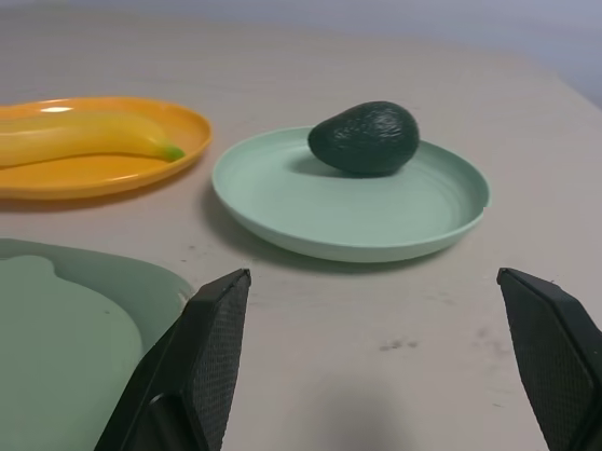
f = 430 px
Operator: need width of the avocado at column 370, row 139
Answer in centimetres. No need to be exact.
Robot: 5 cm.
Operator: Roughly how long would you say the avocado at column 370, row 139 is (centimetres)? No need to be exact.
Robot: 8 cm.
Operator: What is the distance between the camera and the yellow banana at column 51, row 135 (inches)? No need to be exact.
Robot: 12 in.
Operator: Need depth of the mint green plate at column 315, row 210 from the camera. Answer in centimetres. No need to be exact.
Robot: 28 cm.
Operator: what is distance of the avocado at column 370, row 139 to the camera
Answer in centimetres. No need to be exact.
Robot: 29 cm.
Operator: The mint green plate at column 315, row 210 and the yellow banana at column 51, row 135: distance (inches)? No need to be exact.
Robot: 8 in.
